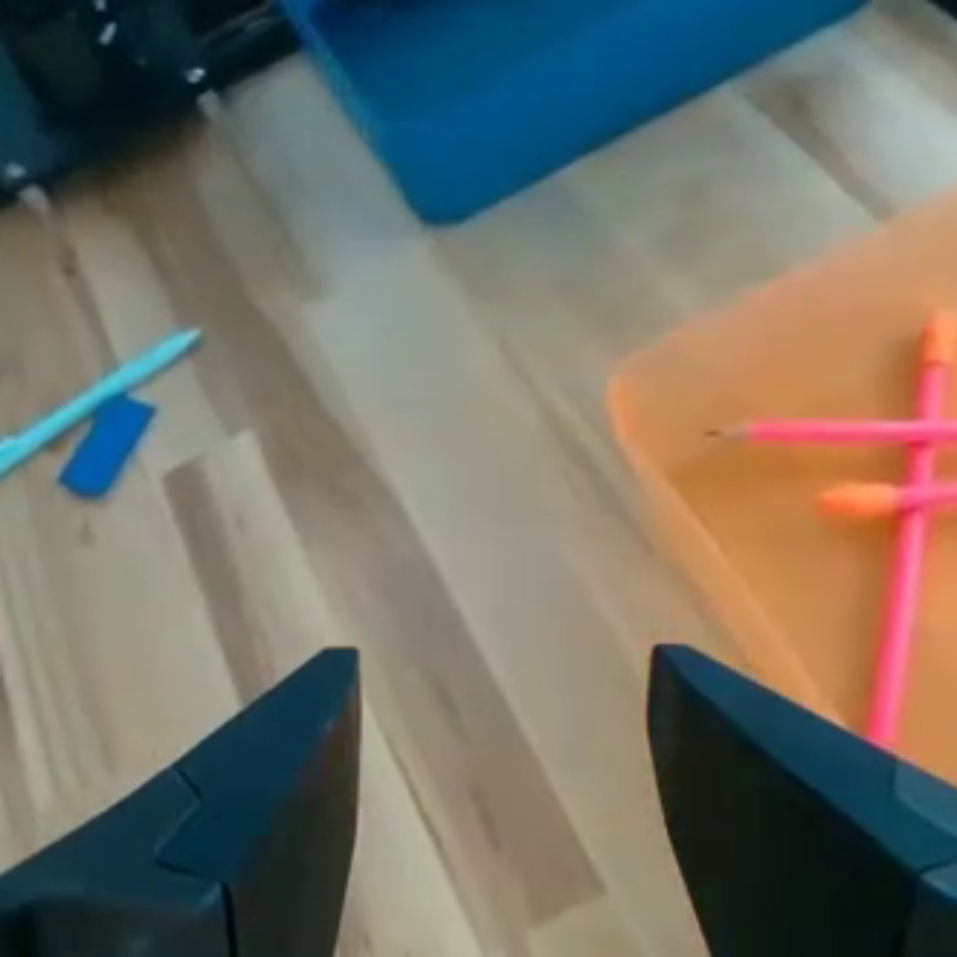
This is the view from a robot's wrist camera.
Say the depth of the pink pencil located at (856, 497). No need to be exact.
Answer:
31 cm
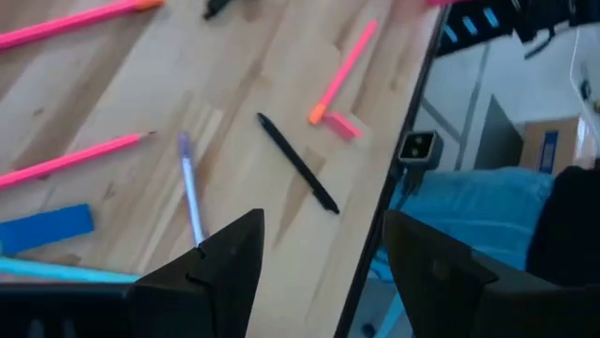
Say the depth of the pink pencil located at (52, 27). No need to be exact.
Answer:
21 cm
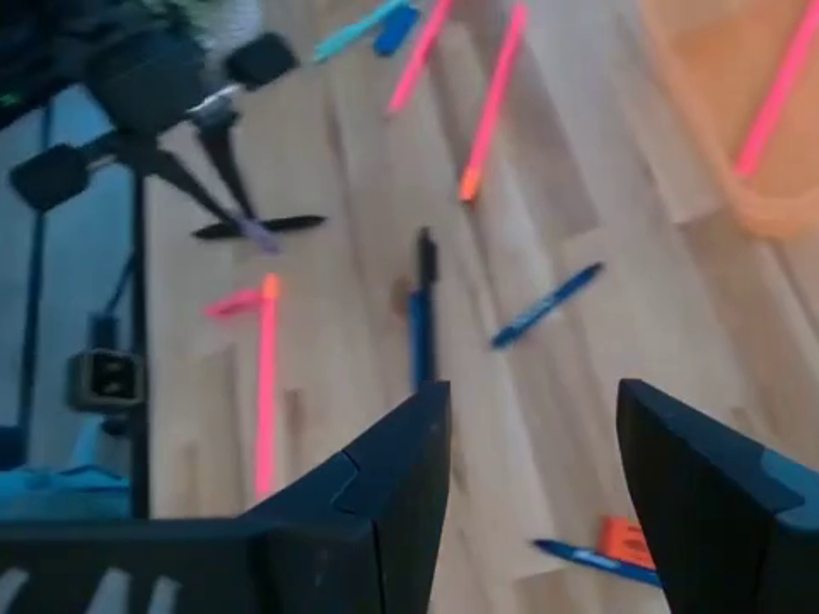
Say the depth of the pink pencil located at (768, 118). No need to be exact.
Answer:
34 cm
